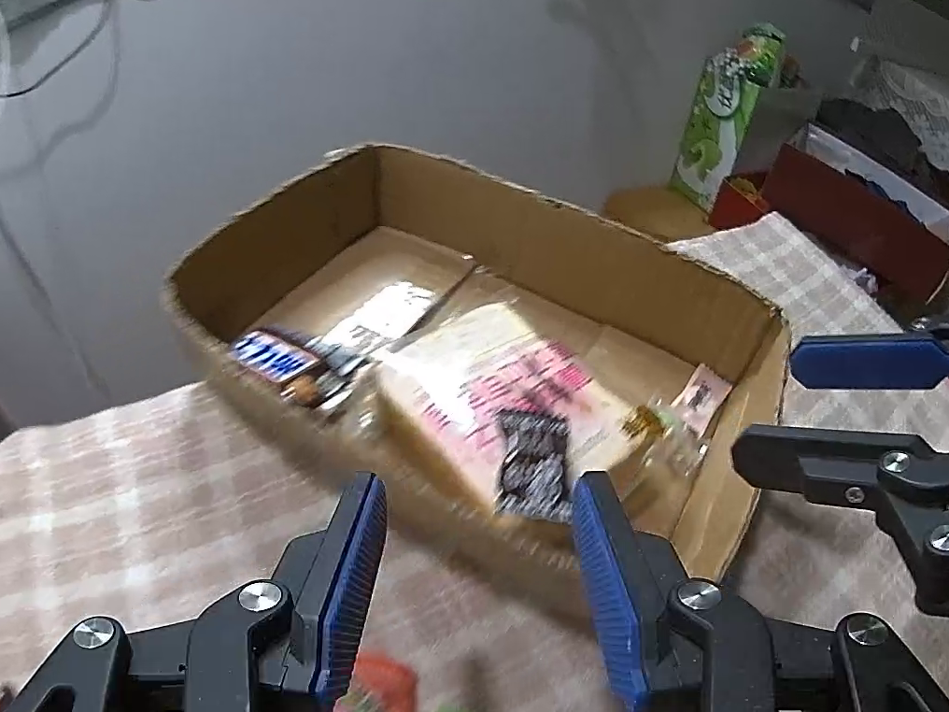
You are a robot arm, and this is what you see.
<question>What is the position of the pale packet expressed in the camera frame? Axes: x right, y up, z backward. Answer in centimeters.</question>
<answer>(0.5, -1.7, -22.4)</answer>
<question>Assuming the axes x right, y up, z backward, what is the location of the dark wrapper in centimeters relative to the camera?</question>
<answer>(1.8, -4.1, -18.6)</answer>
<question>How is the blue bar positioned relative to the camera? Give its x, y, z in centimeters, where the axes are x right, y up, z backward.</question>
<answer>(-8.5, -0.9, -23.1)</answer>
